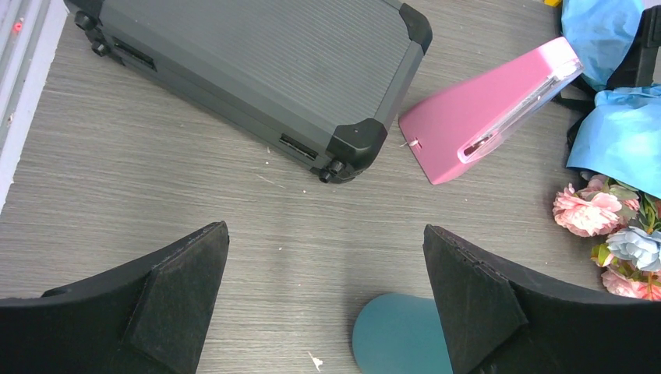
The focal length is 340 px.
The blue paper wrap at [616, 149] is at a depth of 48 cm.
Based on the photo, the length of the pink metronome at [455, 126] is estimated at 20 cm.
